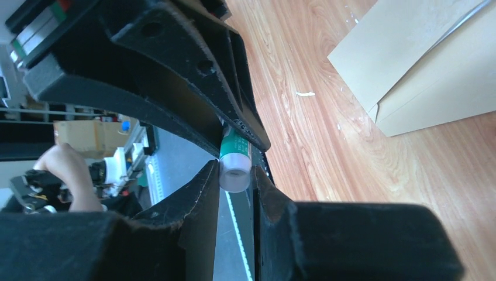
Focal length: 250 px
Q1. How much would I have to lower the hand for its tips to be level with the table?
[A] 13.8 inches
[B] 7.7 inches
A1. B

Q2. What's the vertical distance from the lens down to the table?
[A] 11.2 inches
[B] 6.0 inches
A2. A

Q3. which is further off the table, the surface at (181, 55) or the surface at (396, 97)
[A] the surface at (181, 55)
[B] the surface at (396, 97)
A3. A

